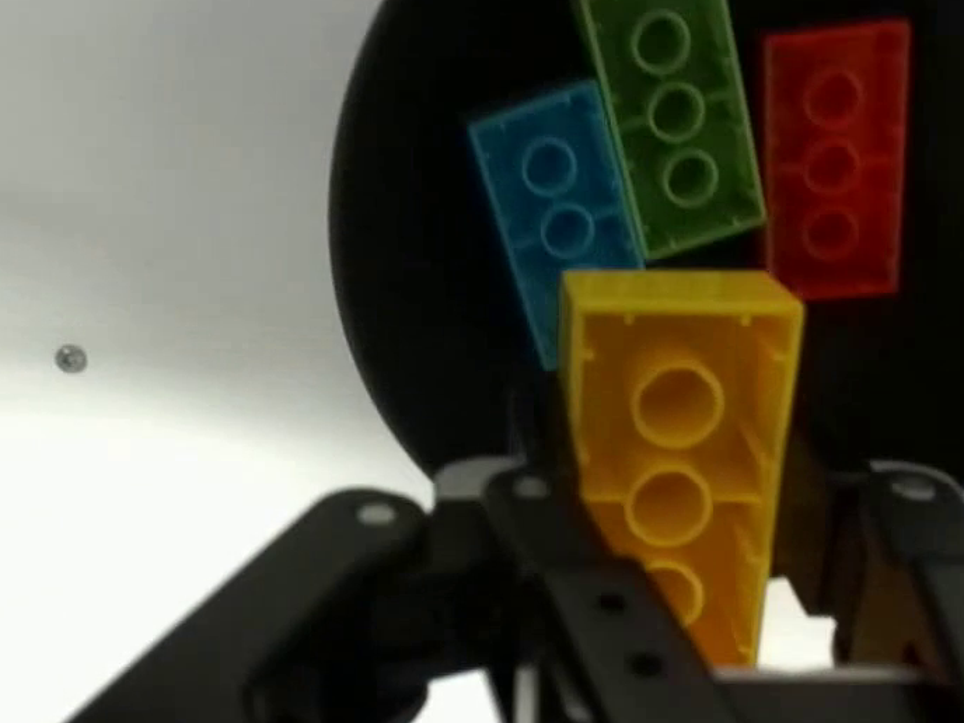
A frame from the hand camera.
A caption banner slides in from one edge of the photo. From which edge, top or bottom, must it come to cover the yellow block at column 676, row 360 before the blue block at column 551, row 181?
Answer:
bottom
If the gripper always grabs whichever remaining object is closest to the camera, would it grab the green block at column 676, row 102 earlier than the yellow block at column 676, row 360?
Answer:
no
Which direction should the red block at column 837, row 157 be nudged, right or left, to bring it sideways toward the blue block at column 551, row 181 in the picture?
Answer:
left
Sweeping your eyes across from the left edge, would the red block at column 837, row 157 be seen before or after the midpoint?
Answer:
after
